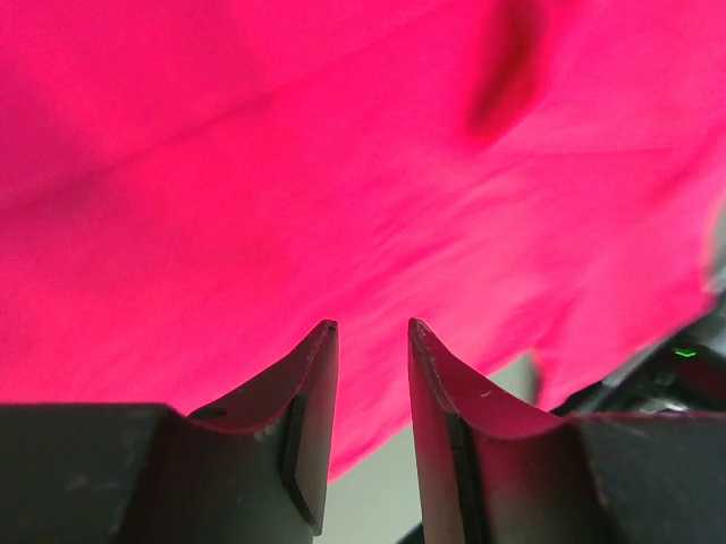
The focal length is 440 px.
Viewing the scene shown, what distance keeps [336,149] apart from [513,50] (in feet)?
0.29

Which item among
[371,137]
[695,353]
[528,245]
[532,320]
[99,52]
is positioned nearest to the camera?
[99,52]

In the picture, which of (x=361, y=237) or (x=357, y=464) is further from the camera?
(x=357, y=464)

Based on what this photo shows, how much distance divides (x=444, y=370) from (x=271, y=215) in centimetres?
9.3

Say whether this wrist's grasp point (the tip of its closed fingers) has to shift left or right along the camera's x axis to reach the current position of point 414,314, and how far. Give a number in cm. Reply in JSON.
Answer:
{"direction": "right", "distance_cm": 2.2}

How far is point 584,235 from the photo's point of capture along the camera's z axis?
268 millimetres

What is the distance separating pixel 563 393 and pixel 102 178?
0.34 metres

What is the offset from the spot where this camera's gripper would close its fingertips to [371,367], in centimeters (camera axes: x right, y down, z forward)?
(0.0, 2.9, 7.7)

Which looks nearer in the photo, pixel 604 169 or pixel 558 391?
pixel 604 169

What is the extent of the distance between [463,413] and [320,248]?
11.4 cm

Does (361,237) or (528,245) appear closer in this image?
(361,237)

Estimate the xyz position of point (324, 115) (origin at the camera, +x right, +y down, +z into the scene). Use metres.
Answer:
(-0.016, -0.056, 0.157)

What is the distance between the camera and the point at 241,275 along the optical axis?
6.49 inches

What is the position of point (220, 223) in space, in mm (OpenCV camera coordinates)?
(-52, -17, 154)

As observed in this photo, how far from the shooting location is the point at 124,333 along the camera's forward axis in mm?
150

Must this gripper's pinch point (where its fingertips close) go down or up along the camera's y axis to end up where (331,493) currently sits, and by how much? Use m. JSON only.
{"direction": "down", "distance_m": 0.111}

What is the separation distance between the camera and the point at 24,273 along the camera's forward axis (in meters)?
0.13

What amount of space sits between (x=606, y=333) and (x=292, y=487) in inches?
13.17

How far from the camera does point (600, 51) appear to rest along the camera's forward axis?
0.651 ft

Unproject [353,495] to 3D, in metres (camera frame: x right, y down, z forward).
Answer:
(-0.010, 0.137, 0.271)

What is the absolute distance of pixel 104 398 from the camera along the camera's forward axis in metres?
0.16

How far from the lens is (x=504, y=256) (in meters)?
0.24

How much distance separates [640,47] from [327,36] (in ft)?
0.53

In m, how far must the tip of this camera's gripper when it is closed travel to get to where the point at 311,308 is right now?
0.04

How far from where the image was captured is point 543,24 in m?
0.18

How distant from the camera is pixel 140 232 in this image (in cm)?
14.1

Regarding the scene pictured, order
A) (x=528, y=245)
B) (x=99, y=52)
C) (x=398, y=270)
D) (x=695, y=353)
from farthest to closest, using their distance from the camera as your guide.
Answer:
(x=695, y=353)
(x=528, y=245)
(x=398, y=270)
(x=99, y=52)
